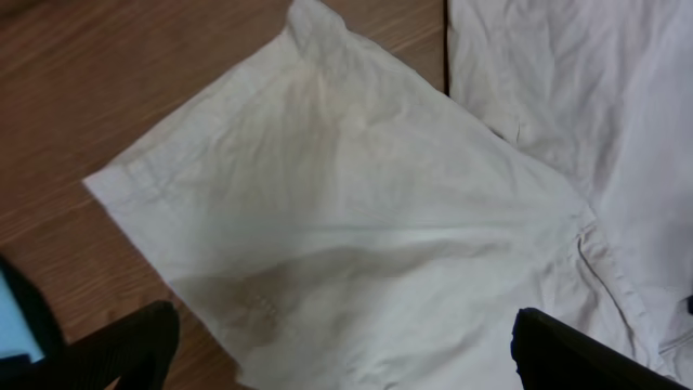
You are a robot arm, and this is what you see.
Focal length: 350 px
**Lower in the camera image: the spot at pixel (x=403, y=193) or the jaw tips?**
the jaw tips

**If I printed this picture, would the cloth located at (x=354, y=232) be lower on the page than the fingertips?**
no

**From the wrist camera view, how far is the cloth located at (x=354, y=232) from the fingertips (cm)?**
approx 21.8 cm

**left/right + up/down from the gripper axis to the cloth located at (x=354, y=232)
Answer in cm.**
right 0.7 cm / down 9.5 cm

